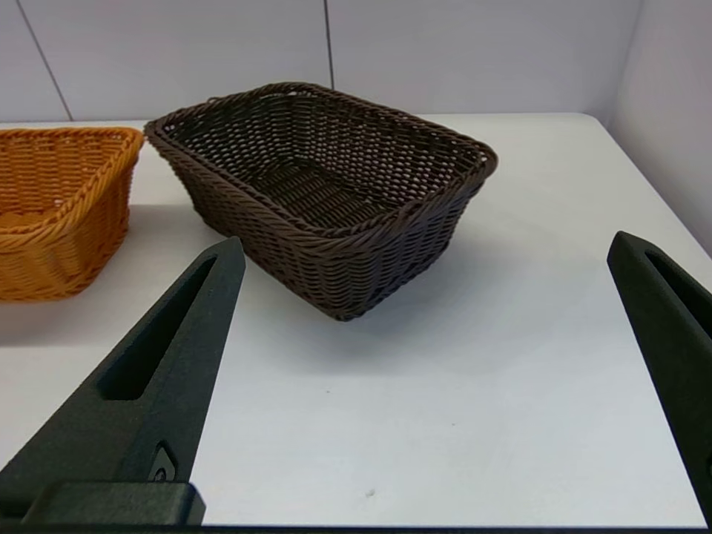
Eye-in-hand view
Operator: dist the orange-tan basket at pixel (10, 208) to the surface at (79, 161)? Use centimetres. Round it.
Robot: About 10 centimetres.
Operator: How far does the orange-tan basket at pixel (10, 208) lie from the point of view of this shot? Use centimetres. Round it.
Robot: About 54 centimetres.
Operator: Work out how far the surface at (457, 43) is from the camera's viewpoint. Use centimetres. Round it.
Robot: About 65 centimetres.
Operator: Which is closest to the camera between the dark brown basket at pixel (320, 189) and the surface at (104, 210)?
Robot: The surface at (104, 210).
Operator: distance camera the surface at (552, 440)
Use centimetres. Round it.
Robot: About 29 centimetres.
Operator: Please report the distance between the lens and the surface at (79, 161). Use centimetres. Round it.
Robot: About 51 centimetres.
Operator: what is distance of the surface at (572, 245) to the camera
Use centimetres. Round it.
Robot: About 45 centimetres.
Operator: In this picture, how far from the camera is the surface at (377, 107)? Use centimetres. Round it.
Robot: About 48 centimetres.
